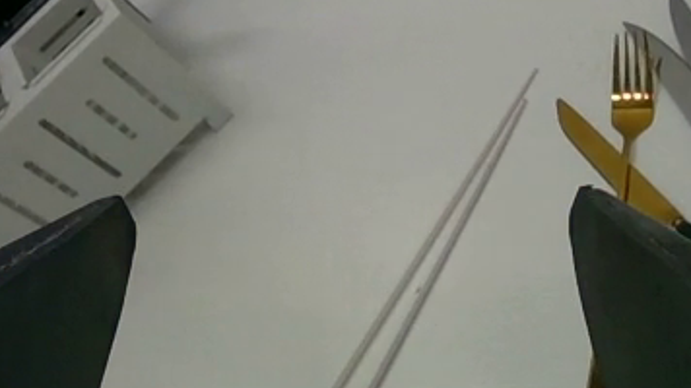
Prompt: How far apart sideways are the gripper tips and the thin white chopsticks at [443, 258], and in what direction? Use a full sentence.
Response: Measured left/right from the fingertips, the thin white chopsticks at [443, 258] sits 4.4 centimeters to the right.

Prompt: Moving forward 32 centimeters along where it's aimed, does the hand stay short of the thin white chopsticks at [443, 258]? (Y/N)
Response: N

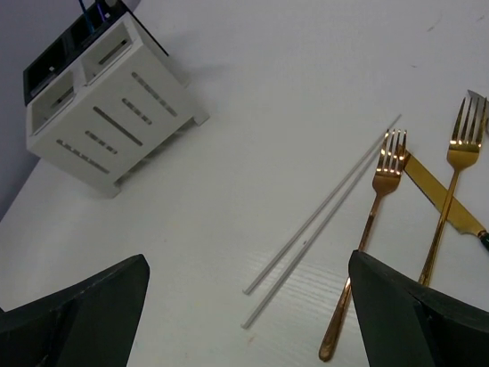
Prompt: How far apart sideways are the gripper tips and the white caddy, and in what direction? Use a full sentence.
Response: Measured left/right from the fingertips, the white caddy sits 17.5 centimeters to the left.

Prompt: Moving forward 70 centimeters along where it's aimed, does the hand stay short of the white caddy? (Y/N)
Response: N

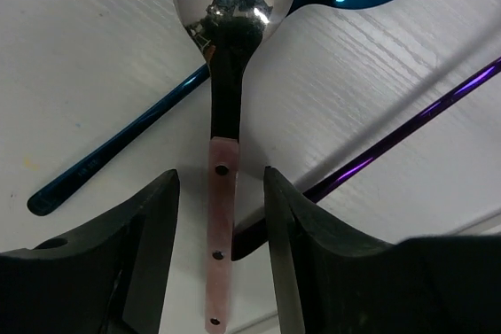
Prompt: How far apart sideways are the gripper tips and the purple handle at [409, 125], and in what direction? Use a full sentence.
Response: Measured left/right from the fingertips, the purple handle at [409, 125] sits 7.6 centimeters to the right.

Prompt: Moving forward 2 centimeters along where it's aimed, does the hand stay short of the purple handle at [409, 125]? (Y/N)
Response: N

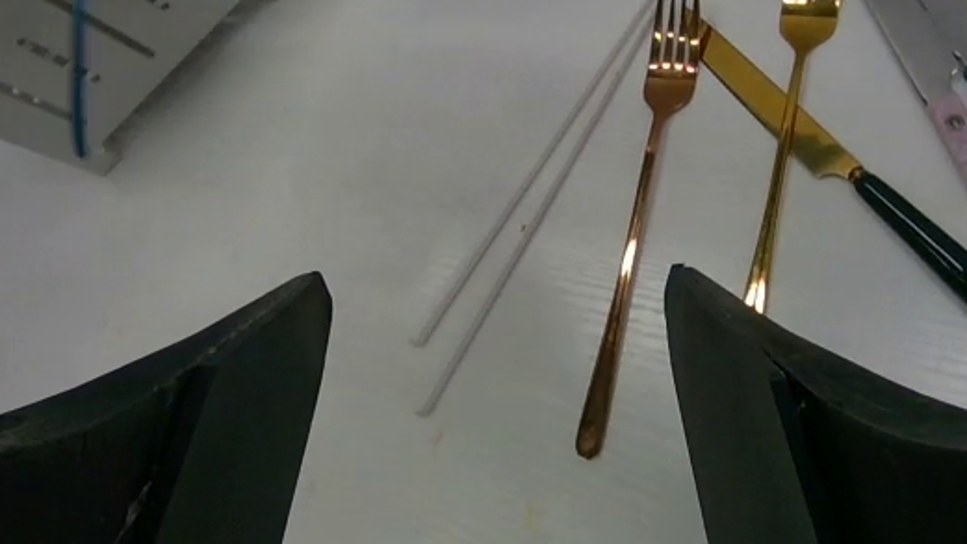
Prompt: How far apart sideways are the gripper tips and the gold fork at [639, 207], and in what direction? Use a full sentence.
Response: Measured left/right from the fingertips, the gold fork at [639, 207] sits 5.7 centimeters to the right.

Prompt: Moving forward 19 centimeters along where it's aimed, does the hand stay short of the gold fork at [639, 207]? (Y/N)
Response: N

